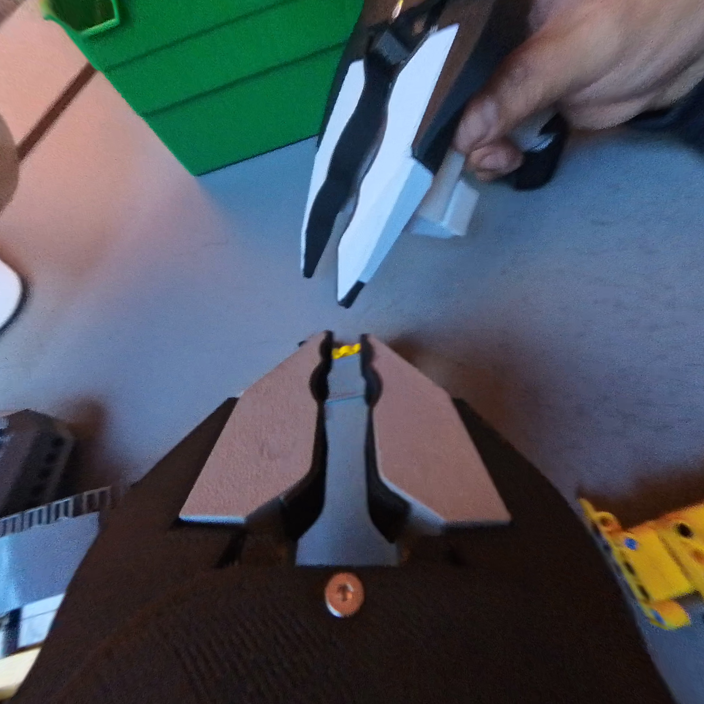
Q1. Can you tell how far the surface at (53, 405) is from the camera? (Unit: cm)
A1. Roughly 20.2cm from the viewpoint.

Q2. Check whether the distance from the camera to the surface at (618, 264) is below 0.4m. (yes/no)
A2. yes

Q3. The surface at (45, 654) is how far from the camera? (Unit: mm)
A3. Approximately 44mm.

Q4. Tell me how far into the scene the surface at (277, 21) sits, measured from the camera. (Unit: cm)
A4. Roughly 18.0cm.

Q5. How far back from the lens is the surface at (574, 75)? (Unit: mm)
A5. It's about 137mm away.

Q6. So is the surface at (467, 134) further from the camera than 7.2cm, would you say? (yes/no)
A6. yes

